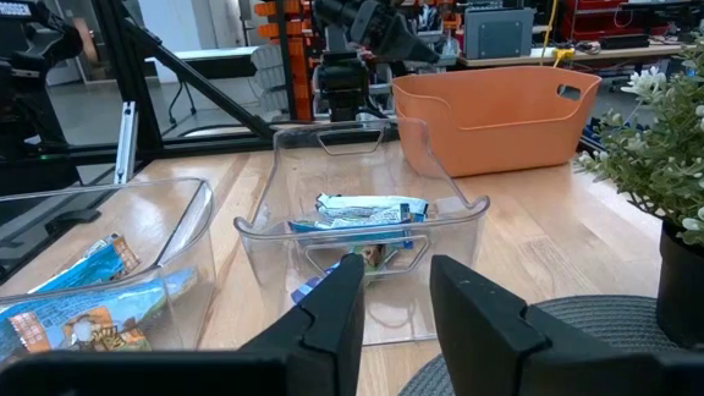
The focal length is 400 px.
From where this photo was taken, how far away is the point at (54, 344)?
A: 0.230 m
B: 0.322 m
A
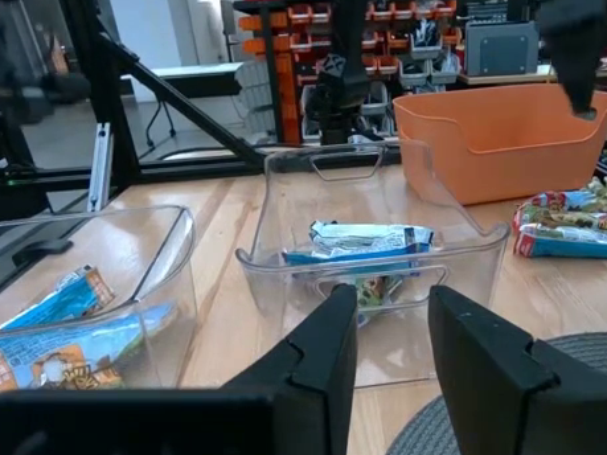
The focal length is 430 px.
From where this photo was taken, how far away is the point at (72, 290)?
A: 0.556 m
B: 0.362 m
B
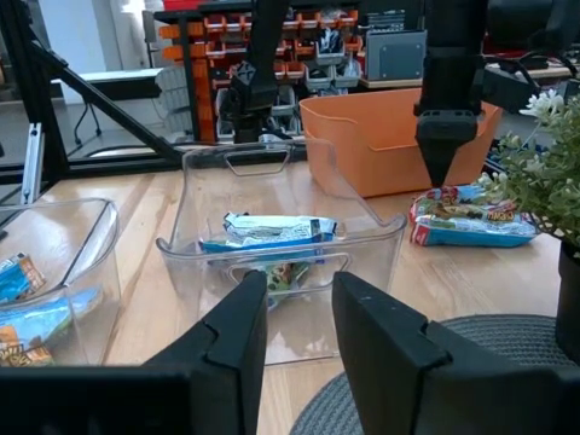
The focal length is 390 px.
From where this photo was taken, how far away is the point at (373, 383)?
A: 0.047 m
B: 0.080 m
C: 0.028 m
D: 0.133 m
B
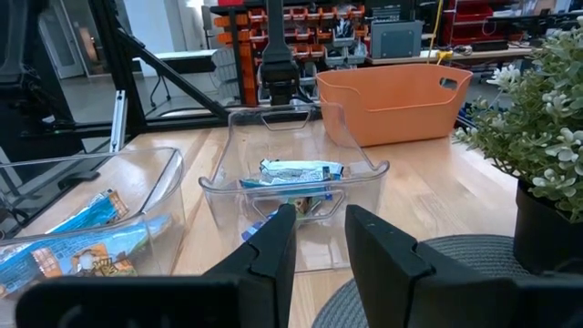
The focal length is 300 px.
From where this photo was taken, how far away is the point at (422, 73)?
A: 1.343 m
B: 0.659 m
B
